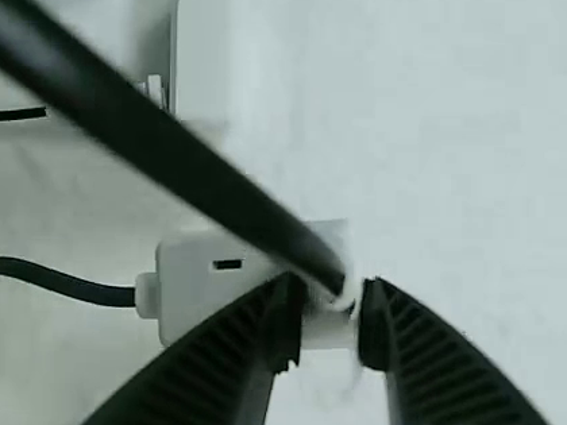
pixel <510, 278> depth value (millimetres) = 230
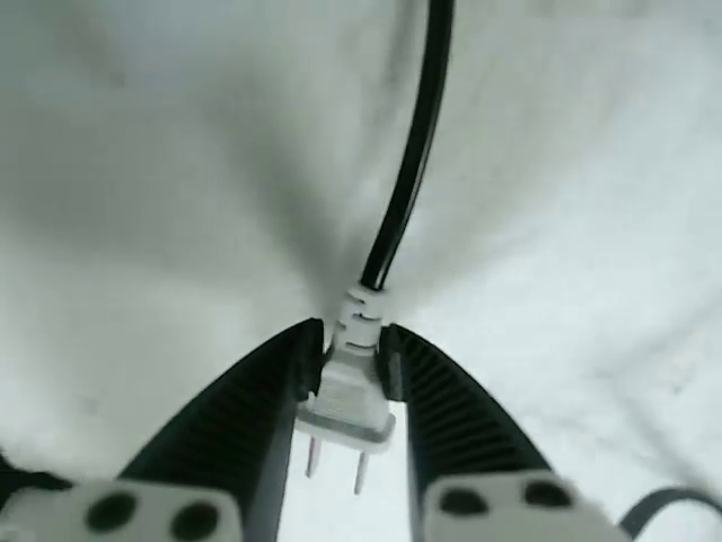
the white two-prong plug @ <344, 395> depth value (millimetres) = 125
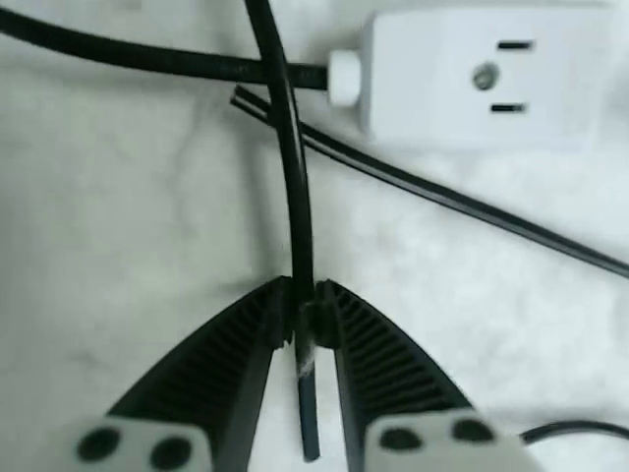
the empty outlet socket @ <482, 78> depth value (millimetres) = 89
